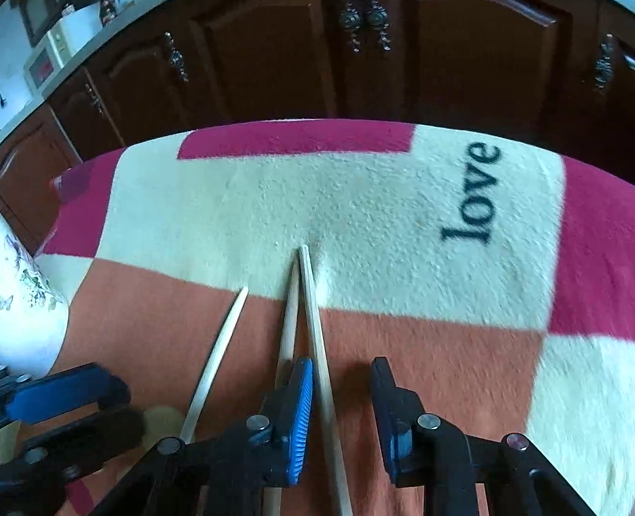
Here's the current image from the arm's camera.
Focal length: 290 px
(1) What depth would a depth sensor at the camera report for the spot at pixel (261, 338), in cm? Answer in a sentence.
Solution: It's about 14.3 cm away.
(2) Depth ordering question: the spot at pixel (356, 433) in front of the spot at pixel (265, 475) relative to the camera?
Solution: Nope.
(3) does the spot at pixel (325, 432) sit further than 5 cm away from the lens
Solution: Yep.
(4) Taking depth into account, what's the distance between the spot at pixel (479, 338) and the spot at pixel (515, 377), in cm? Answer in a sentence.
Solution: That's roughly 2.6 cm.
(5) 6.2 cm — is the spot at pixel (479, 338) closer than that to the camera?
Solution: Nope.
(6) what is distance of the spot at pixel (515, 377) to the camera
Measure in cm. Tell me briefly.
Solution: Around 10.2 cm.
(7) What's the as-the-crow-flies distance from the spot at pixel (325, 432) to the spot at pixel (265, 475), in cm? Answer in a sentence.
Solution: It's about 5.2 cm.
